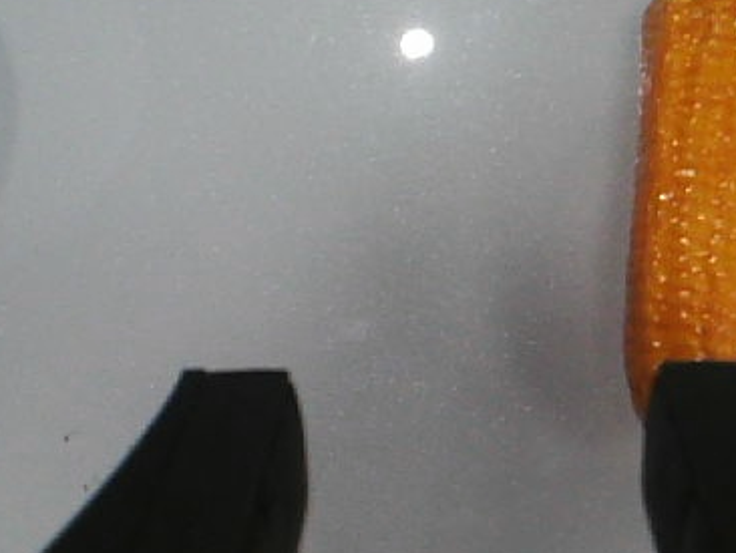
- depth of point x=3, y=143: 32.2 centimetres
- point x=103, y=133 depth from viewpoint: 31.5 centimetres
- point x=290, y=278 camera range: 28.8 centimetres
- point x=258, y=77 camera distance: 31.1 centimetres
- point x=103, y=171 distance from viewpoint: 31.1 centimetres
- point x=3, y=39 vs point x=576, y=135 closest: point x=576, y=135
